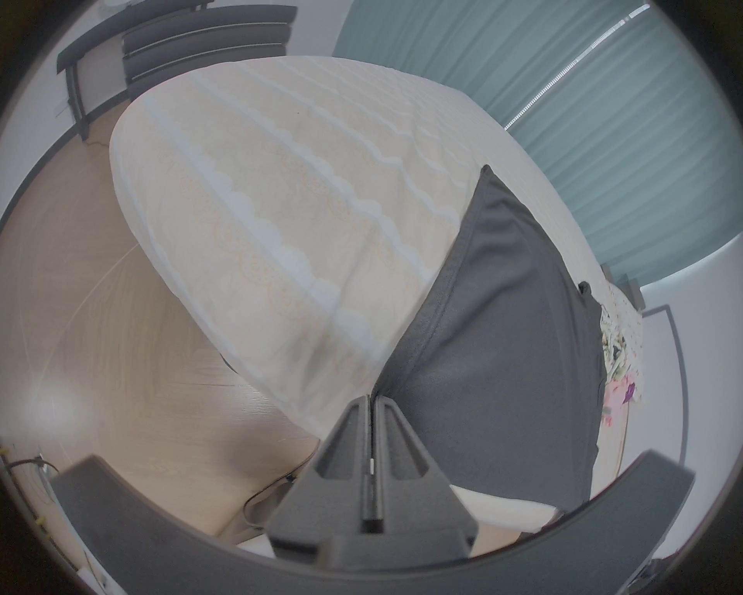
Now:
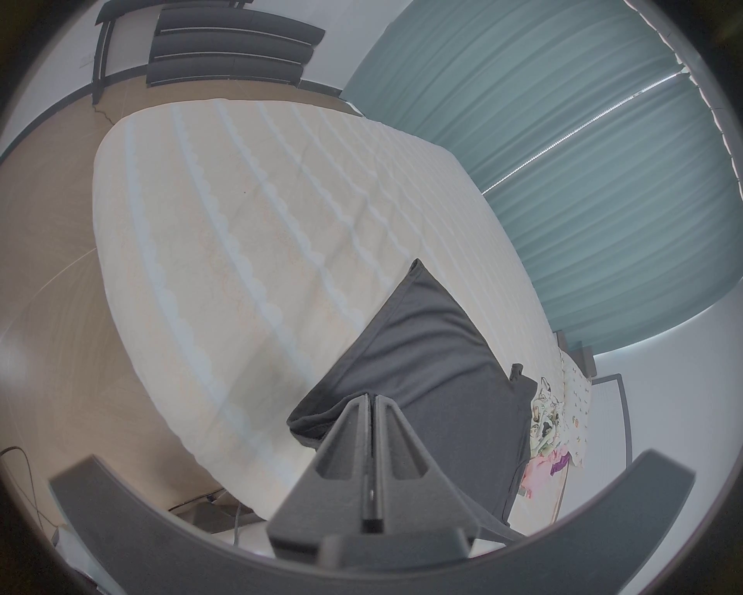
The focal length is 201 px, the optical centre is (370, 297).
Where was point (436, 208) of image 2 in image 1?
[473, 134]
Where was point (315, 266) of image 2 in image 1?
[394, 168]
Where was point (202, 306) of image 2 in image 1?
[285, 203]
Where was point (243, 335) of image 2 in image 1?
[341, 228]
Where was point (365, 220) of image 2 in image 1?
[420, 136]
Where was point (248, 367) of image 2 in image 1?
[356, 263]
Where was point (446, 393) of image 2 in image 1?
[541, 300]
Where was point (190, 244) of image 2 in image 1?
[254, 152]
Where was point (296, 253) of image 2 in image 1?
[371, 157]
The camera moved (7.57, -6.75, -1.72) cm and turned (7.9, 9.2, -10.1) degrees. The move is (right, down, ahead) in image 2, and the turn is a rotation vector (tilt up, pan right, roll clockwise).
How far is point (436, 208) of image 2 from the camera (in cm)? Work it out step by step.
Same point in image 1: (473, 134)
Lens distortion: too large to triangulate
Depth by eye ≈ 48.8 cm
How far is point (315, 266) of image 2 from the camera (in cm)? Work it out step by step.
Same point in image 1: (394, 168)
Lens distortion: too large to triangulate
Depth by eye ≈ 22.3 cm
